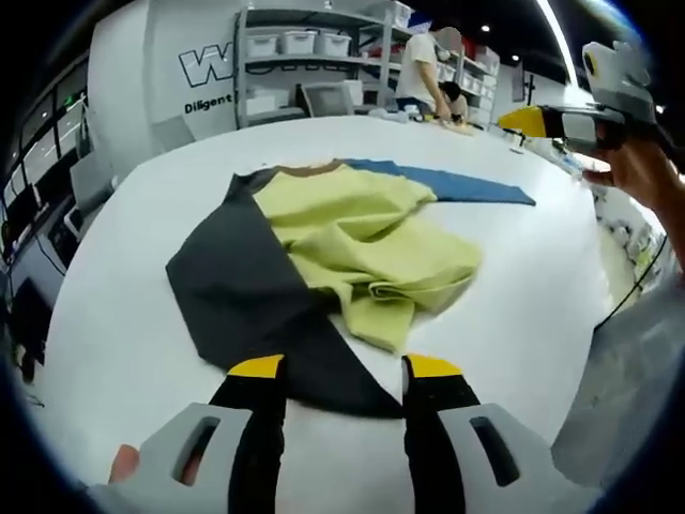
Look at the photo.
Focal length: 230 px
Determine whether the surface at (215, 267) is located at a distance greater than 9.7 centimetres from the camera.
yep
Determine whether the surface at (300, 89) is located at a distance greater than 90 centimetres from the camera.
yep
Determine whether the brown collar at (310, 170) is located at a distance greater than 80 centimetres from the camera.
nope
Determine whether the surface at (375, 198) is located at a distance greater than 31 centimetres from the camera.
nope
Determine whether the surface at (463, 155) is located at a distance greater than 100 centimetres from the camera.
nope
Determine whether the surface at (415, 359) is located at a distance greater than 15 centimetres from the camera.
nope
